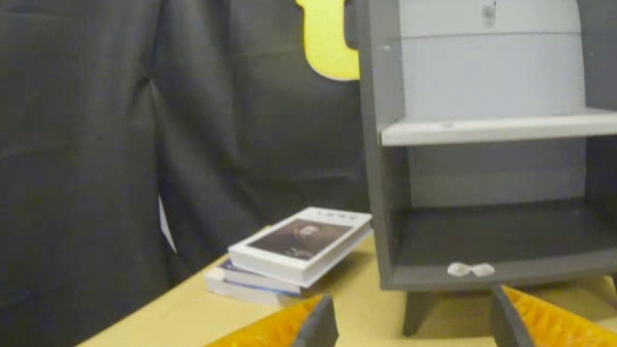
Give a pixel on the small cabinet, and its distance along the optical axis in mm. If it isn't there, say "unknown". Answer: column 505, row 57, 571 millimetres
